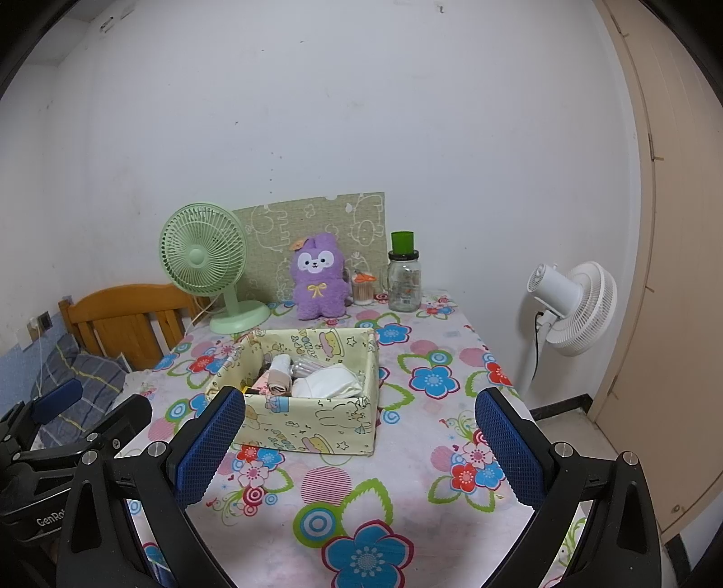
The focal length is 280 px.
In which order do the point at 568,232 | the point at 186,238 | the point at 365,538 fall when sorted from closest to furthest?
the point at 365,538 < the point at 186,238 < the point at 568,232

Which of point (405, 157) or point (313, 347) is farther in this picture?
point (405, 157)

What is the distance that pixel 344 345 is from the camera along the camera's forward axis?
403 millimetres

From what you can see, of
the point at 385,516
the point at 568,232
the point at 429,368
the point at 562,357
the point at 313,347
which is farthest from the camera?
the point at 562,357

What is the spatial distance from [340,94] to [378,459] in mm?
790

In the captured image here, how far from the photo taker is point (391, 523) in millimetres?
216

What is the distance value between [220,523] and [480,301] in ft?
2.744

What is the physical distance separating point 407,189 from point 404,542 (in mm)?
728

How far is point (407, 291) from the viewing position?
63.8 cm

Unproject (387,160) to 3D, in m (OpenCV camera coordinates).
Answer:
(0.073, -0.385, 0.646)

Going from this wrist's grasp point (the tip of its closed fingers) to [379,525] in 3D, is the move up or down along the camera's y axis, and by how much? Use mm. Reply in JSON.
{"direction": "down", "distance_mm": 178}

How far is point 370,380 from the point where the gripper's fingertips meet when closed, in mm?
170

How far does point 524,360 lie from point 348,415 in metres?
0.896

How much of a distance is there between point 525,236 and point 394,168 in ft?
1.469

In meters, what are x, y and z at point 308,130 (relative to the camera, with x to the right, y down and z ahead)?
(-0.131, -0.464, 0.608)

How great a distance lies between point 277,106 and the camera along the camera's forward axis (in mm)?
572

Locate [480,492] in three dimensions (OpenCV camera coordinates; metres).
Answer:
(0.131, 0.197, 0.232)

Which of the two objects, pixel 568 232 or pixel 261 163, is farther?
pixel 568 232

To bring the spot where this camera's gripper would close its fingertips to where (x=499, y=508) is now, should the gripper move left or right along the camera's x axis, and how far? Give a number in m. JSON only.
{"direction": "right", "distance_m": 0.145}

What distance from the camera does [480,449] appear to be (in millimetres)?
287

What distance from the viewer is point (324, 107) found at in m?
0.582

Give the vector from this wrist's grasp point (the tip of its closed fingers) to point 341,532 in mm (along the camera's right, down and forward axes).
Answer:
(-19, 184, 82)

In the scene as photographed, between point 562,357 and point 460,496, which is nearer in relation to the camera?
point 460,496

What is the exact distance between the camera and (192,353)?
55.2cm

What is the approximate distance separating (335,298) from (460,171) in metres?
0.480

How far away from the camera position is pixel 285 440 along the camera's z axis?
297mm

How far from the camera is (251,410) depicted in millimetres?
275
